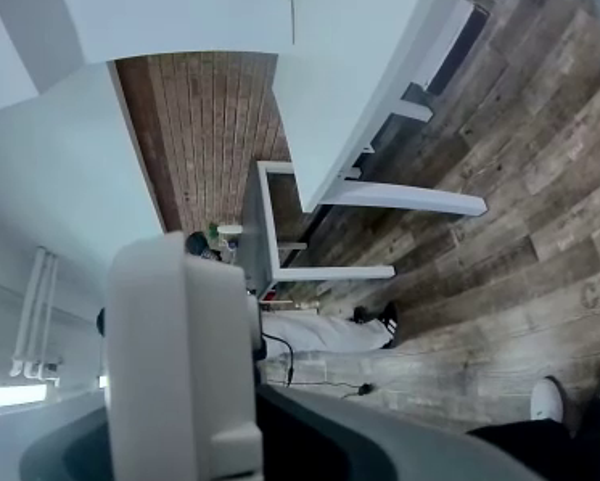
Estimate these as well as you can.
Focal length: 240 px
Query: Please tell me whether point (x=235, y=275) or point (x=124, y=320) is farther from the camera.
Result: point (x=235, y=275)
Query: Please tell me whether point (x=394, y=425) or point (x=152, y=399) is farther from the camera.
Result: point (x=394, y=425)
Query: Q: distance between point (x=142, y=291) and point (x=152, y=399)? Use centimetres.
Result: 2.8 cm
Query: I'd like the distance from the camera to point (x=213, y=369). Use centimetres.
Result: 5.6 cm
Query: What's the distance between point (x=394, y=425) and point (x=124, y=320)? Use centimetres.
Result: 8.6 cm
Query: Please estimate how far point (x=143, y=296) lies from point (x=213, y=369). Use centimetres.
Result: 2.7 cm
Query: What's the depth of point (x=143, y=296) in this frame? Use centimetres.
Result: 5.1 cm
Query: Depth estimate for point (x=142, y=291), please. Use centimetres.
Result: 5.1 cm
